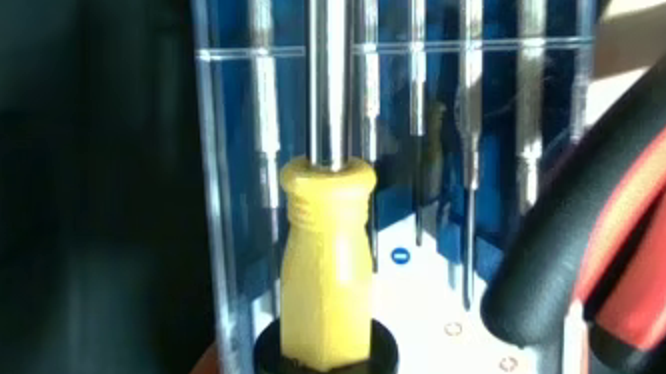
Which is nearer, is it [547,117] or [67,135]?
[547,117]

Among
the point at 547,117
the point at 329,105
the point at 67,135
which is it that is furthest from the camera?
the point at 67,135

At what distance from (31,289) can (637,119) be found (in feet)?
0.477

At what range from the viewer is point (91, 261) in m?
0.162

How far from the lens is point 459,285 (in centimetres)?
14.0

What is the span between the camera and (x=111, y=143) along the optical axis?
15.2 cm

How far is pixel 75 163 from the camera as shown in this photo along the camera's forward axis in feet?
0.507

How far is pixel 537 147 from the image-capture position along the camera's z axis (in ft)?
0.427

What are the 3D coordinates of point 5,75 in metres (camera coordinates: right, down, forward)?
(-0.075, -0.026, 0.148)

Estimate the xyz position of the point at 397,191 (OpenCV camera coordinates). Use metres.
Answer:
(0.014, 0.001, 0.138)

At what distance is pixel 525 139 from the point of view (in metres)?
0.130

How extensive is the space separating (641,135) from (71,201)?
0.126 meters

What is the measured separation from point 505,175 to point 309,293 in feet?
0.211

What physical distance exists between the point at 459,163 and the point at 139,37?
75 millimetres

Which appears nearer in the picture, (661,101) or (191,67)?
(661,101)

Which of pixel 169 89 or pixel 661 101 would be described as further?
pixel 169 89

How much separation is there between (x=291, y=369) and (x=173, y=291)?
87 millimetres

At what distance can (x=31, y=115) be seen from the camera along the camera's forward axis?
0.496ft

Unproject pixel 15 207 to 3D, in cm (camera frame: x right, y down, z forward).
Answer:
(-7.8, 0.5, 15.9)

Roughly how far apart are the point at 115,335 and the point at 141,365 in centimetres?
1.1

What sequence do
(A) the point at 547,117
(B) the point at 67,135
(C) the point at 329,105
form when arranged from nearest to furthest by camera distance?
(C) the point at 329,105 → (A) the point at 547,117 → (B) the point at 67,135

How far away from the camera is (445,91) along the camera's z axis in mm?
131

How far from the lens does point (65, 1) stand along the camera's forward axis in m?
0.142
